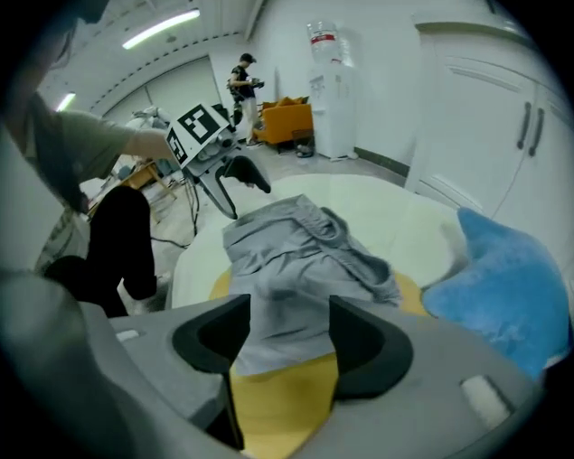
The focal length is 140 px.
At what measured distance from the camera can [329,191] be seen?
36.7cm

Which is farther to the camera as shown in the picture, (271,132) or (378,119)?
(271,132)

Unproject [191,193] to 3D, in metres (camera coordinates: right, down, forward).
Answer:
(-0.928, -0.348, 1.146)

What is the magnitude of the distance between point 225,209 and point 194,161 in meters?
0.093

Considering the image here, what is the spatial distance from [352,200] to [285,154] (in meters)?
1.385

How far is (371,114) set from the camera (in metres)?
0.784

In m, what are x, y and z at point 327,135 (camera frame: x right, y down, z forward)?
(0.357, -0.829, 1.038)

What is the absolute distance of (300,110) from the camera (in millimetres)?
1220

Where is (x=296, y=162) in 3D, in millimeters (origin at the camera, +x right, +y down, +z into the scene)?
(97, -652, 1244)

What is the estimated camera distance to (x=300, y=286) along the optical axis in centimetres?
16.4

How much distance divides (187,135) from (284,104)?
65.10 inches

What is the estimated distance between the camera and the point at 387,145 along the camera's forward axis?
2.647ft

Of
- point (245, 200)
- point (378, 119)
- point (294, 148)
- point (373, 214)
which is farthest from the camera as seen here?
point (294, 148)

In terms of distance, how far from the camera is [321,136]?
1125 millimetres

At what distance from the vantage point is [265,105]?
2.107 meters

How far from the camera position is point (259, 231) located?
237 millimetres

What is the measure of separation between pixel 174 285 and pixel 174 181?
78.23 inches

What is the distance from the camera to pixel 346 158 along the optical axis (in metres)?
1.153

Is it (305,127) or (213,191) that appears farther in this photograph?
(305,127)

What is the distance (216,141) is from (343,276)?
278 mm

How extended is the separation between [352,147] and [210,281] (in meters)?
1.467

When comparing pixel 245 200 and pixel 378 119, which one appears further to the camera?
pixel 378 119

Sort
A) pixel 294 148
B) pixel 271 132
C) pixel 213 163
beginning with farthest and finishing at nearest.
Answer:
pixel 294 148, pixel 271 132, pixel 213 163
